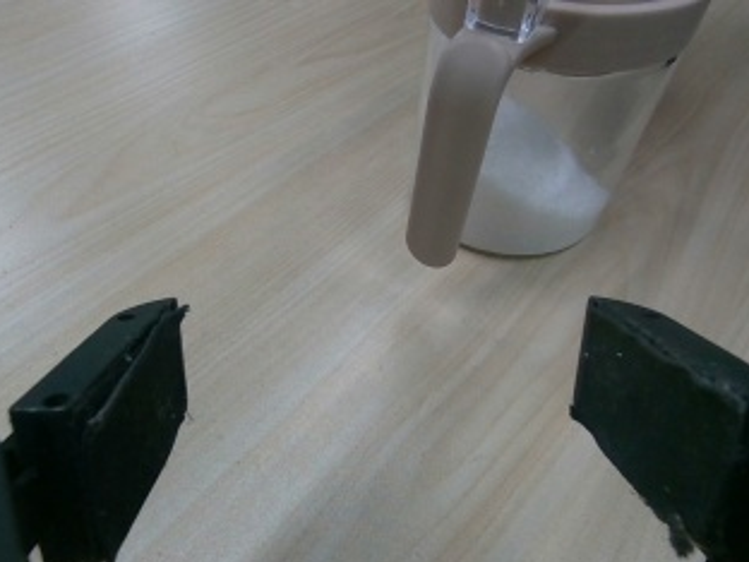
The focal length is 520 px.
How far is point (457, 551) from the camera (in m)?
0.136
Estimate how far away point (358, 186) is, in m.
0.233
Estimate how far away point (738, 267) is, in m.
0.200
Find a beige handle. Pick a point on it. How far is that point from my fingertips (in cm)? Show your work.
Where the fingertips would meet: at (385, 323), depth ≈ 11.4 cm
Beige handle: at (481, 56), depth ≈ 12.6 cm
Forward = object depth - fingertip depth = 12.6 - 11.4 = 1.2 cm
Right of the fingertips ≈ 2.5 cm
Down from the fingertips ≈ -6.4 cm
Distance = √(forward² + right² + down²) = √(1.2² + 2.5² + (-6.4)²) = 7.0 cm
